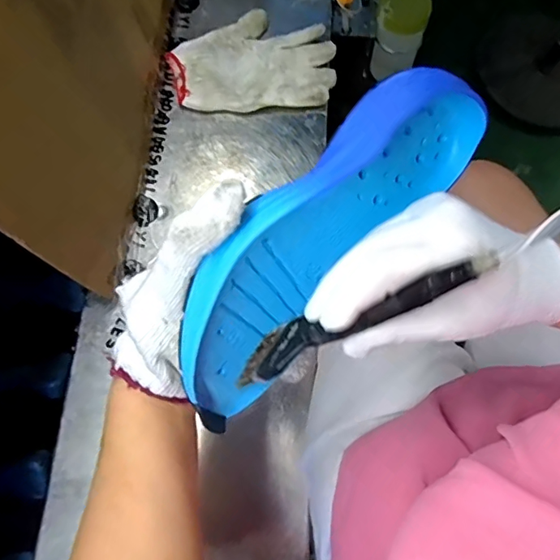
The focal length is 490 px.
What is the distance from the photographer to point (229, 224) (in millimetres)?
250

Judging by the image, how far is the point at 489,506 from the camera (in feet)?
0.763

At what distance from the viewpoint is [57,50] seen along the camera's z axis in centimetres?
37.2

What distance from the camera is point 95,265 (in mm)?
476

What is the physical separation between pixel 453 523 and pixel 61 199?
36.4 cm

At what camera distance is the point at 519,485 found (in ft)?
0.757

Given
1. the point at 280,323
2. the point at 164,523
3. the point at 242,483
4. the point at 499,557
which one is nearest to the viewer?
the point at 499,557

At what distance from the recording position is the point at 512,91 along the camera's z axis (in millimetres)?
1357

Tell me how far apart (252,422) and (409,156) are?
302 mm

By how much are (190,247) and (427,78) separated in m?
0.170

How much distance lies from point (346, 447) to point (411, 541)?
0.169 m

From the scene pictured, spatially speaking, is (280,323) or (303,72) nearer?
(280,323)

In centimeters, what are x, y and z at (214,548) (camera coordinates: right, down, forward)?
(-5.8, 24.1, 45.5)

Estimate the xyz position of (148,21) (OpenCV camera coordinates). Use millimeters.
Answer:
(-142, -283, 539)

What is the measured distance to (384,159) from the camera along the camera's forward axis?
291 mm

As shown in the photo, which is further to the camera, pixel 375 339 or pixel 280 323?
pixel 280 323

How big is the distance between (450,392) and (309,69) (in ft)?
1.336

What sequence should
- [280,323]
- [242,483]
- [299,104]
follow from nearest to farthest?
[280,323]
[242,483]
[299,104]

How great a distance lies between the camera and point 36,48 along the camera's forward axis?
13.74 inches

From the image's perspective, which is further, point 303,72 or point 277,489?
point 303,72

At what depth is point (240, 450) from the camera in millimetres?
482

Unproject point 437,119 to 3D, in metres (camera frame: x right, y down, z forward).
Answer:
(0.098, -0.100, 0.299)

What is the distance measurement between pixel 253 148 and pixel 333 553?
41.6 cm
